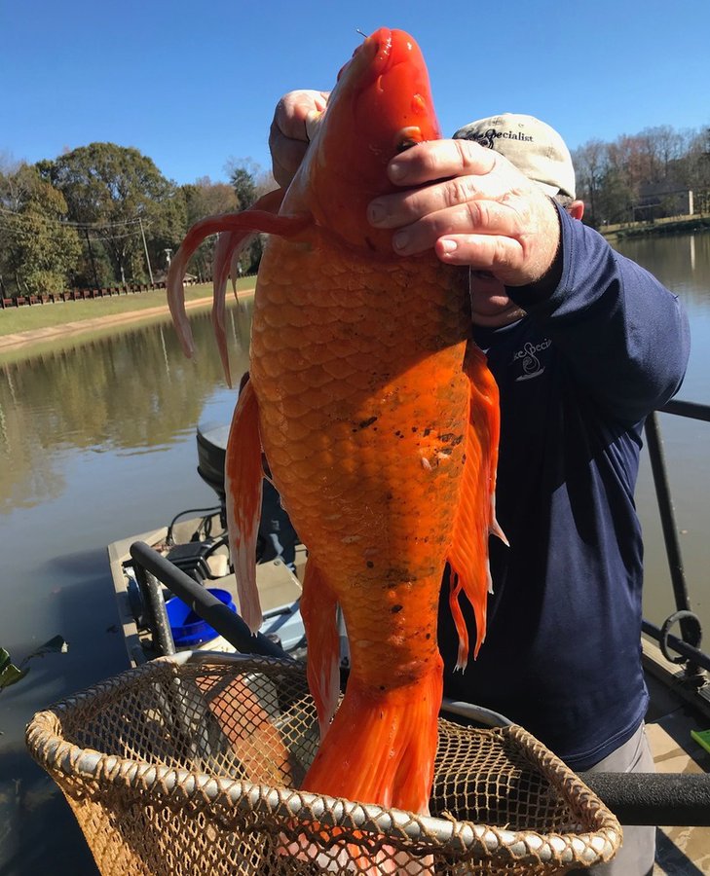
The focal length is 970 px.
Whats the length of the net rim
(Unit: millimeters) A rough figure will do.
440
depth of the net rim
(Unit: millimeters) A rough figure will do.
708
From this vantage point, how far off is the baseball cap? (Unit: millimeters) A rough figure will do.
1202
